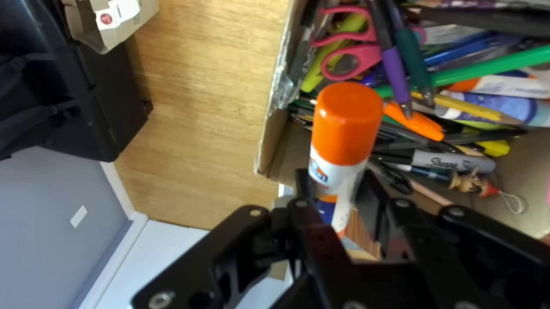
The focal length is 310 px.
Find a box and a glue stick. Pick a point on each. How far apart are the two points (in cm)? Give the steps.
Box: pixel (104, 29), depth: about 107.8 cm
Glue stick: pixel (348, 114), depth: about 12.0 cm
Gap in the image plane: about 74.7 cm
Depth gap = 107.8 - 12.0 = 95.8 cm
Total distance = sqrt(gap in the image plane^2 + depth gap^2) = sqrt(74.7^2 + 95.8^2) = 121.5 cm
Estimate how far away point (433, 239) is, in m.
0.10
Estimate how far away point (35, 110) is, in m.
1.18
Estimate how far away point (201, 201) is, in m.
2.35
